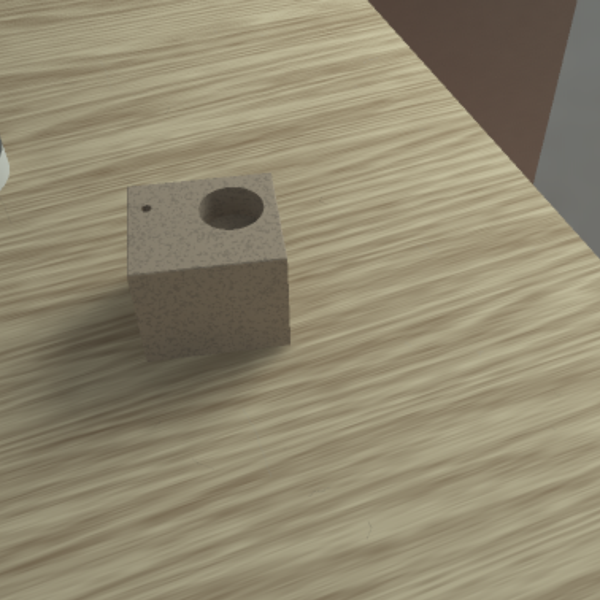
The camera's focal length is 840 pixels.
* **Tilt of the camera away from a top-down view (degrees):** 43
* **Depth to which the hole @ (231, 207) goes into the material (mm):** 15
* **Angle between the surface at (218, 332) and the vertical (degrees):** 0
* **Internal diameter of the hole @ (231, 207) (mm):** 28
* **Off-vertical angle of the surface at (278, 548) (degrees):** 90
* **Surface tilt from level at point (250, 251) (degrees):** 0
